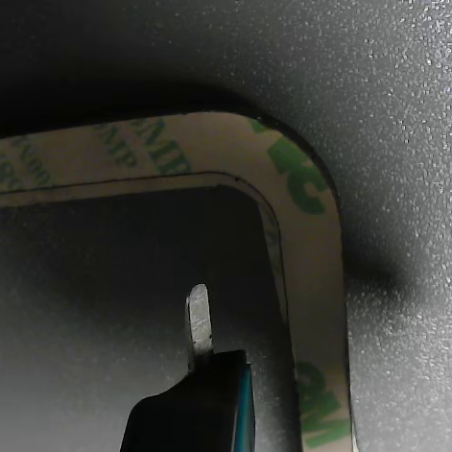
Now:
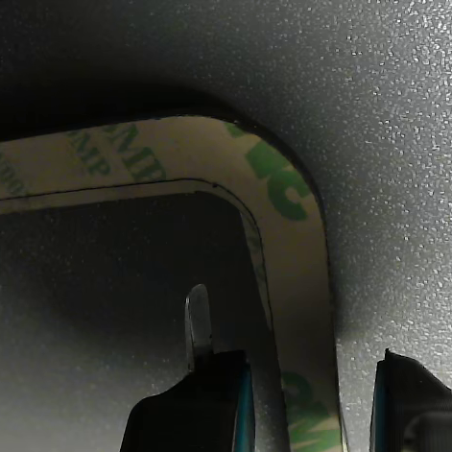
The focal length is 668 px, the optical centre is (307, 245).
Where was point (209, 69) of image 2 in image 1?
[231, 69]
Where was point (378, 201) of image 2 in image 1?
[390, 198]
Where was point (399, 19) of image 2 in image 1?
[414, 24]
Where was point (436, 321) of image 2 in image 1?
[443, 316]
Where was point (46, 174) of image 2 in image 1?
[73, 165]
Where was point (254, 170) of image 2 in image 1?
[276, 164]
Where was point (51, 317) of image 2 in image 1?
[68, 308]
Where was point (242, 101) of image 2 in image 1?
[262, 100]
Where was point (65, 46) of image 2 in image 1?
[91, 43]
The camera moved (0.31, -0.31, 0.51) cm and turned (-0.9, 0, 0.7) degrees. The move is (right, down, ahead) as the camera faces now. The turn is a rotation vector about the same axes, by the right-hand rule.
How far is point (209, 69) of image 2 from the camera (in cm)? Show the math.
Same point in image 1: (231, 69)
Lens distortion: too large to triangulate
Estimated depth ≈ 11.5 cm
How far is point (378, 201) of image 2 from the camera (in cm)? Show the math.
Same point in image 1: (390, 198)
Lens distortion: small
Corrected for the turn = (390, 198) rotated by (0.9, 0, -0.7) degrees = (389, 186)
Shift in y = 186 − 201 = -15 px
Pixels from centre = 186 − 245 = -59 px
Depth = (focal length × move down − pixels from centre × move ahead) / shift = (668 × (-0.31) − (-59) × 0.51) / (-15) = (-207.08 − (-30.09)) / (-15) = -176.99 / (-15) = 11.8 cm
